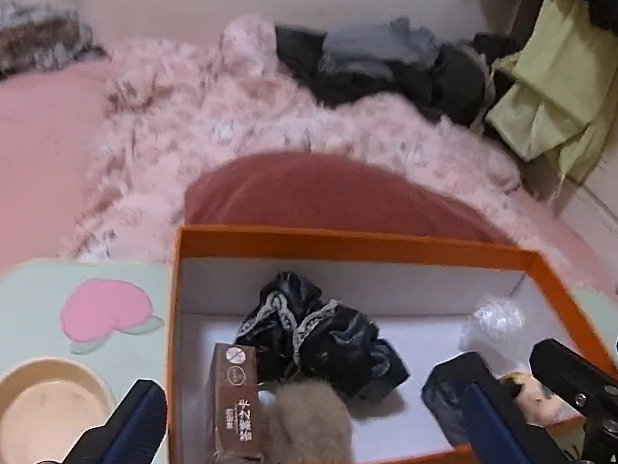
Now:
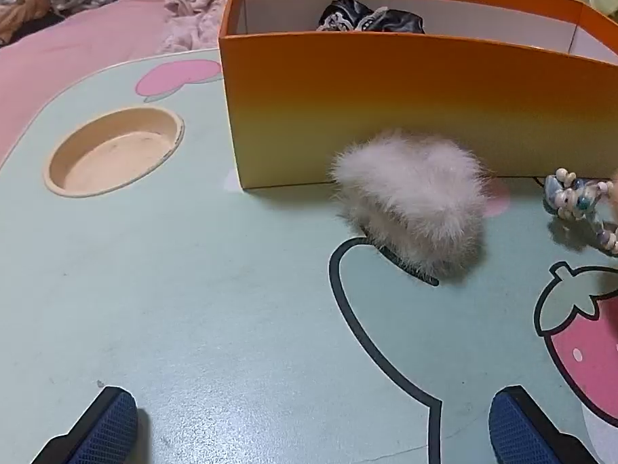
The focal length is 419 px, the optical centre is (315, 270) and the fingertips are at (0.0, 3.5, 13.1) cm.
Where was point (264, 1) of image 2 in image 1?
[207, 263]
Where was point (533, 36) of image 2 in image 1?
[477, 291]
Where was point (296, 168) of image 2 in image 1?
out of view
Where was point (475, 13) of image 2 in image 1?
[421, 276]
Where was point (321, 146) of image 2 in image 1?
out of view
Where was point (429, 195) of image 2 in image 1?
out of view
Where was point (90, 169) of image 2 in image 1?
[24, 428]
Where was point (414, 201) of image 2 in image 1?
out of view
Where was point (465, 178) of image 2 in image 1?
out of view
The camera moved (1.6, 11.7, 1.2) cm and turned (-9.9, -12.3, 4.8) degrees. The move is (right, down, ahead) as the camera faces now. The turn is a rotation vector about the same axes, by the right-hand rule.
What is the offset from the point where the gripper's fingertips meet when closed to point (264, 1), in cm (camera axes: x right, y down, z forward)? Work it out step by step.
In image 1: (207, 263)
Lens distortion: too large to triangulate
Depth by eye ≈ 20.5 cm
Right of the camera ≈ -2.9 cm
Down from the camera ≈ -15.6 cm
Offset = (right, down, depth) - fingertips = (-2.9, -15.6, 20.5) - (0.0, 3.5, 13.1) = (-2.9, -19.1, 7.4) cm
Would closing now pinch that exact spot? no
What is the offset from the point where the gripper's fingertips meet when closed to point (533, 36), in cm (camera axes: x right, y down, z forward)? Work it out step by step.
In image 1: (477, 291)
Lens distortion: too large to triangulate
Depth by eye ≈ 22.8 cm
Right of the camera ≈ 15.1 cm
Down from the camera ≈ -16.2 cm
Offset = (right, down, depth) - fingertips = (15.1, -16.2, 22.8) - (0.0, 3.5, 13.1) = (15.1, -19.7, 9.7) cm
Would closing now pinch that exact spot? no
